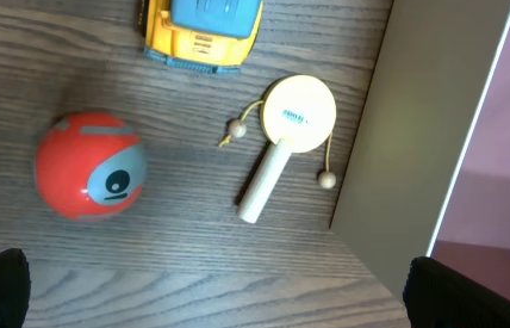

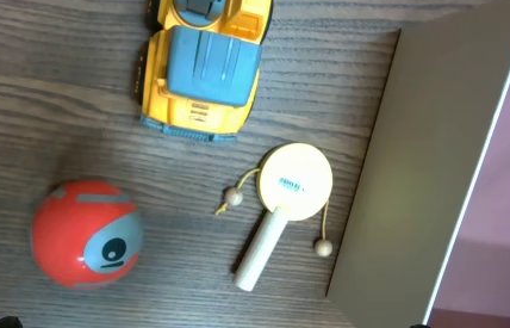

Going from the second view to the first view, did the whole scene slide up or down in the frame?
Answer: up
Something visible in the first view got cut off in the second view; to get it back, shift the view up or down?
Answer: down
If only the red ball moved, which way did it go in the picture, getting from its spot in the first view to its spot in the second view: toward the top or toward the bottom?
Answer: toward the bottom
